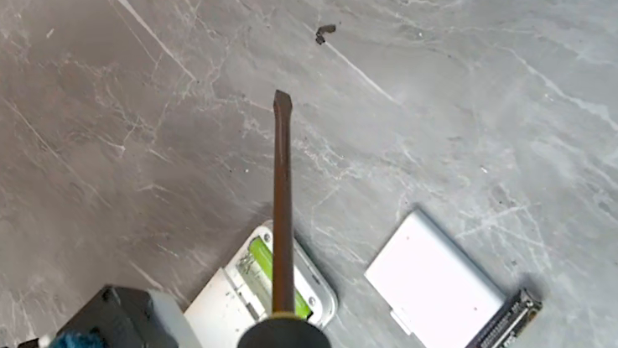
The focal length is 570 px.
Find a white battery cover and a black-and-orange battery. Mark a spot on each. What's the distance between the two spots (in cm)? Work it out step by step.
White battery cover: at (432, 297), depth ~ 24.4 cm
Black-and-orange battery: at (499, 339), depth ~ 22.3 cm
Offset in the image plane ~ 2.3 cm
Depth offset = 24.4 - 22.3 = 2.1 cm
Total distance = sqrt(offset in the image plane**2 + depth offset**2) = sqrt(2.3**2 + 2.1**2) = 3.1 cm
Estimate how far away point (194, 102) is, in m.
0.335
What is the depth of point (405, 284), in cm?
25.2
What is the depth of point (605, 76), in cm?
22.1
